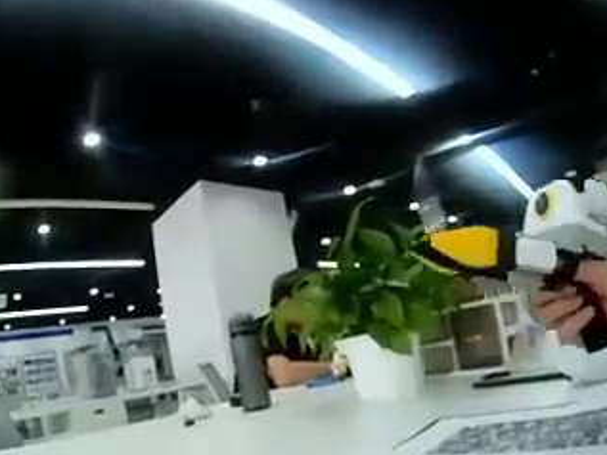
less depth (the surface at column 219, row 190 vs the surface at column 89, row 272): the surface at column 219, row 190
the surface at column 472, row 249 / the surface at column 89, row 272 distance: 5.85m
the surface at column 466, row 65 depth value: 3.30m
